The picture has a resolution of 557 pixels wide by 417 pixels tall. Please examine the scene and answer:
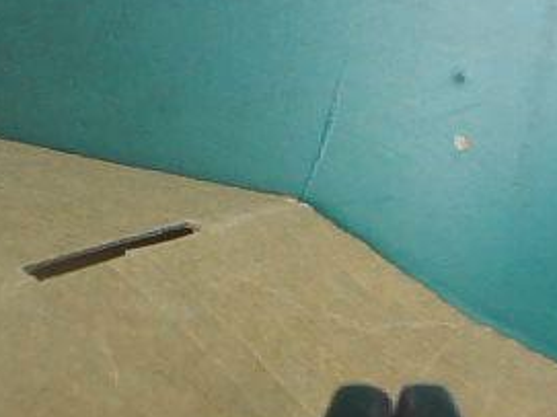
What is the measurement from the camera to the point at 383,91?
0.879ft

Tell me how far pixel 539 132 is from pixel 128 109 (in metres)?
0.115

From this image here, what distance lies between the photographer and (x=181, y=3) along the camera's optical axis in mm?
284

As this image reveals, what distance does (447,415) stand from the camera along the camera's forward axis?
106mm

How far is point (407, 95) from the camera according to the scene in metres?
0.266

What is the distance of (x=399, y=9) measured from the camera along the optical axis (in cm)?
26.5

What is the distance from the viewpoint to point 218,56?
281 mm

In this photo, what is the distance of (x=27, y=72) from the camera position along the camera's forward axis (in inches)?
11.77

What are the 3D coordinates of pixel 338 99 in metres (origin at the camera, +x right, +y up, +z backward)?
(0.016, 0.029, -0.272)

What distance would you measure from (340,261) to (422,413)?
0.469ft

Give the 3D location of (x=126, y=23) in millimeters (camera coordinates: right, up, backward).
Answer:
(-42, 52, -289)

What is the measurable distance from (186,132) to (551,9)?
105 mm

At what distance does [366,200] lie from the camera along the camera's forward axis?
0.271 m

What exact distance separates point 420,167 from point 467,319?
4.2cm

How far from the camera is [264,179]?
280 millimetres

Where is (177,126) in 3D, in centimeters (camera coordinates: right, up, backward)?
(-2.8, 2.3, -28.6)
